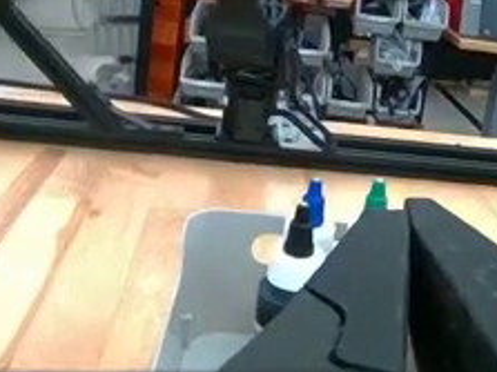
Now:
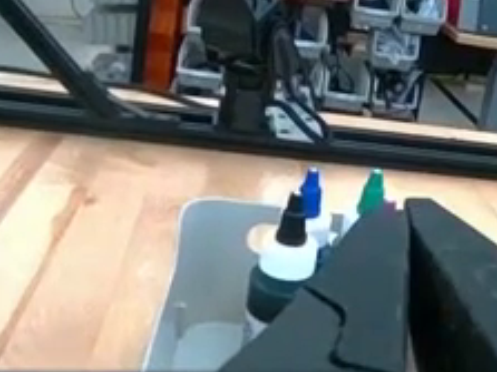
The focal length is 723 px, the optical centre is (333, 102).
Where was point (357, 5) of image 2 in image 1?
[359, 12]
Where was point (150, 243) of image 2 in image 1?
[154, 255]
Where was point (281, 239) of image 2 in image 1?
[289, 250]
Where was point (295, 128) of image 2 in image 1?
[299, 136]
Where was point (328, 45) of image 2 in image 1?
[331, 53]
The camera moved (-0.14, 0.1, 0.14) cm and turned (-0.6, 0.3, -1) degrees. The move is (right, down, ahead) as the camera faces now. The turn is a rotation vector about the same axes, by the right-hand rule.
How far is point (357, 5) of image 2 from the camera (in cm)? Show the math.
Match in image 1: (359, 12)
Lens distortion: small
Without the rotation = (359, 12) rotated by (0.6, -0.3, 1) degrees = (357, 5)
Disparity in x = 357 − 357 = 0 px, too small to triangulate
Estimated depth ≈ 231.3 cm
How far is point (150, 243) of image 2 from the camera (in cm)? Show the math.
Match in image 1: (154, 255)
Lens distortion: small
Without the rotation = (154, 255) rotated by (0.6, -0.3, 1) degrees = (148, 244)
Disparity in x = 148 − 150 = -2 px, too small to triangulate
Estimated depth ≈ 52.6 cm
